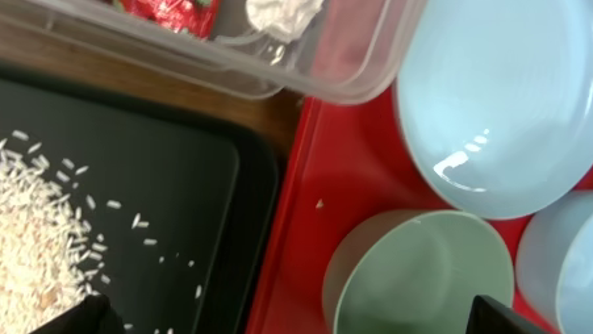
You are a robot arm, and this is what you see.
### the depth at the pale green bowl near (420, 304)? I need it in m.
It's 0.287 m away.

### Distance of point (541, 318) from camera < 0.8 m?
Yes

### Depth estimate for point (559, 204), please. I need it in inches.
It's about 12.0 in away.

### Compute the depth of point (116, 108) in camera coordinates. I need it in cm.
Somewhere near 20.8 cm.

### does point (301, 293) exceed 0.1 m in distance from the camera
Yes

